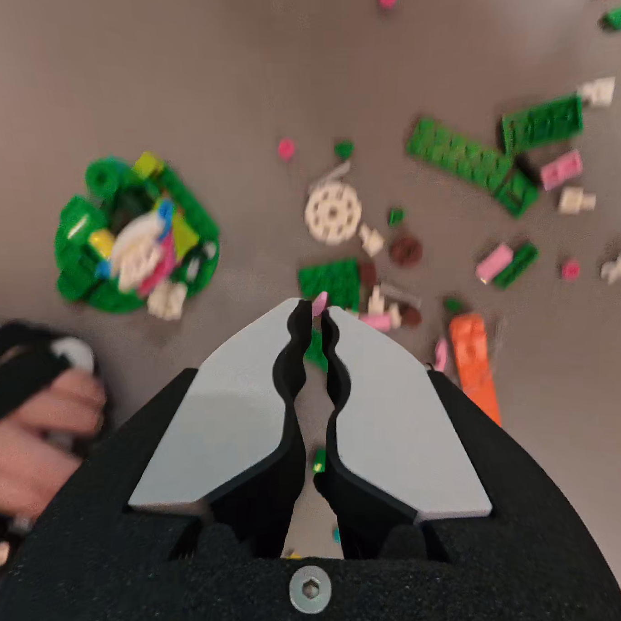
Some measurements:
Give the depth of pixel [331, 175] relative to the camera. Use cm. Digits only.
19
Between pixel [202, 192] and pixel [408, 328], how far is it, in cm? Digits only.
13
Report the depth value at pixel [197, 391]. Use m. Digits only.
0.09
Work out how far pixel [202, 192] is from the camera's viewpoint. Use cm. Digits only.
20
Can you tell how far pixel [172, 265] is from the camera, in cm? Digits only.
15
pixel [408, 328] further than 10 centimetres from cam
Yes
